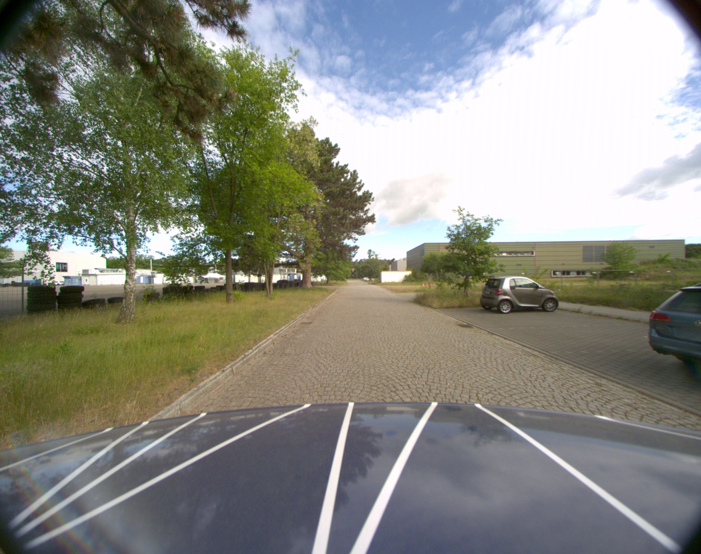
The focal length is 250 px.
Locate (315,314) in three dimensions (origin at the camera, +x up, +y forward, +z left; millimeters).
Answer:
(-1681, 11853, 1738)

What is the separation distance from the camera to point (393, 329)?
7943mm

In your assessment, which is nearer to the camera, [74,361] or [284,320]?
[74,361]

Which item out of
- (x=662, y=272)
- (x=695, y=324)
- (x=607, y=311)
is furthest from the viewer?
(x=662, y=272)

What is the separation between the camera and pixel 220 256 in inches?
475

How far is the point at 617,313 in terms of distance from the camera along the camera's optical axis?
9.92 m

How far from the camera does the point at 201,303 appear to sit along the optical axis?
12.8m

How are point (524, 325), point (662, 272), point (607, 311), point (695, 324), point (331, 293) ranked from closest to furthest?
point (695, 324)
point (524, 325)
point (607, 311)
point (331, 293)
point (662, 272)

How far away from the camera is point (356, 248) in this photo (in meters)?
31.0

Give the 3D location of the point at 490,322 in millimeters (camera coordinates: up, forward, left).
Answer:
(-1618, 9465, -5324)

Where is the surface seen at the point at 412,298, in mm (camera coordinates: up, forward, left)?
(-1466, 19127, -4721)

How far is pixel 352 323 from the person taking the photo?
9042 mm

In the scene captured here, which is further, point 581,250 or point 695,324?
point 581,250

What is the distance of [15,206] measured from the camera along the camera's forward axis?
6.03 m

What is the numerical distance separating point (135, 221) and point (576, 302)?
60.5 ft

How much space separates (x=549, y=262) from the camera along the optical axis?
64721mm

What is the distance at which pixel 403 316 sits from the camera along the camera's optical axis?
34.9 feet

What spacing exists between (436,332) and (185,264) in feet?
43.4

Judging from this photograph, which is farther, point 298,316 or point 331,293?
point 331,293

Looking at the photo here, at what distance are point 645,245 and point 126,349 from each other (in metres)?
101

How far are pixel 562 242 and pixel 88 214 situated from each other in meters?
85.6

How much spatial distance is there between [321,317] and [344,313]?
4.31 ft

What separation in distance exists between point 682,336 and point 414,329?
5.27m
